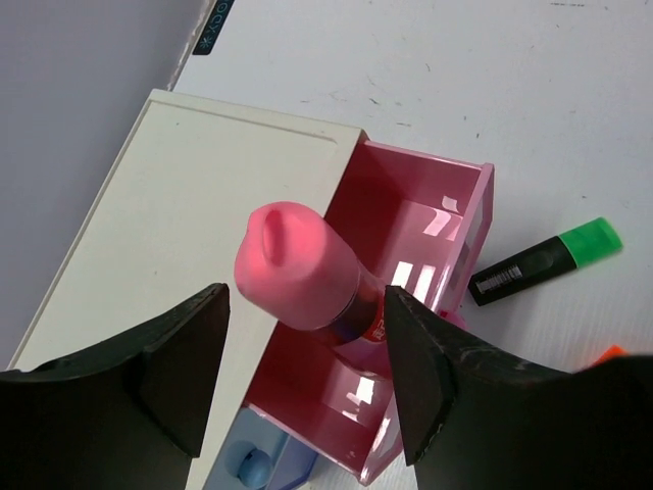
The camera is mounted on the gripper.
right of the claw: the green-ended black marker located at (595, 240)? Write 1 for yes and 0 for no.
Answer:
1
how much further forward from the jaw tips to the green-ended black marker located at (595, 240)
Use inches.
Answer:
Looks like 4.0 in.
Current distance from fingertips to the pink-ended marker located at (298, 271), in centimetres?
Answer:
Around 1.7 cm to the pink-ended marker located at (298, 271).
